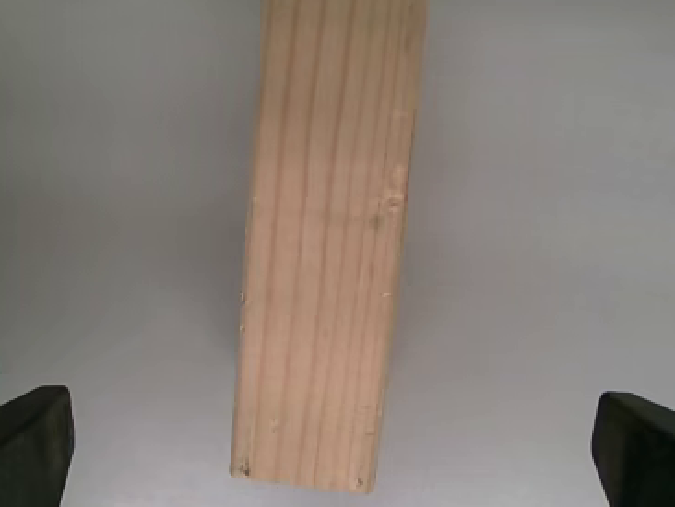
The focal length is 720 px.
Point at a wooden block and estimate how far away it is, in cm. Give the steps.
Pixel: (343, 13)
Edge pixels: (250, 215), (401, 227)
Span in the image = sqrt((401 - 250)^2 + (227 - 215)^2) = 151 px
True span: about 3.4 cm
Distance = focal length * true span / span in the image = 720 * 3.4 / 151 = 16.2 cm
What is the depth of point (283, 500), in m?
0.25
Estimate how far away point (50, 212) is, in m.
0.24
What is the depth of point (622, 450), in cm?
9.9
